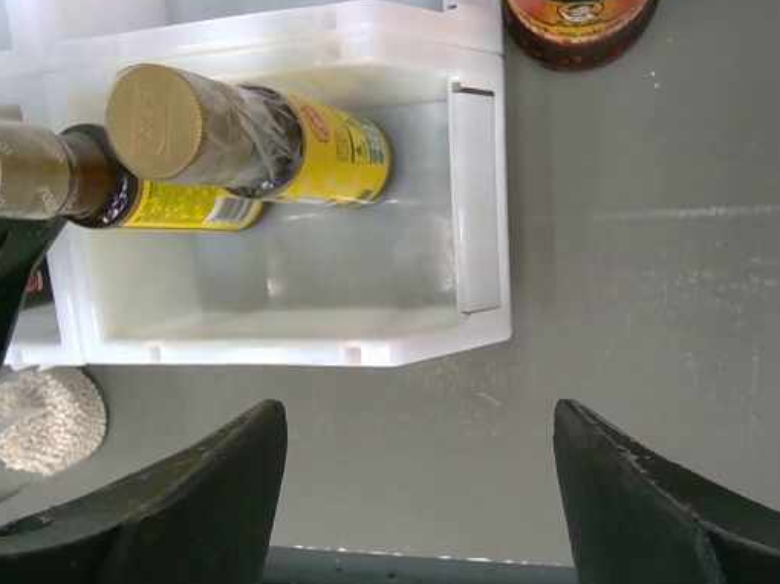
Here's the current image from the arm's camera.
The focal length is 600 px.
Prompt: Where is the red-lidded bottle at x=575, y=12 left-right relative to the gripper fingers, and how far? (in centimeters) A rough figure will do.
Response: Right 5 centimeters

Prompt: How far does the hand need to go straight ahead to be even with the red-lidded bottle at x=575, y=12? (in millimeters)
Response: 124 millimeters

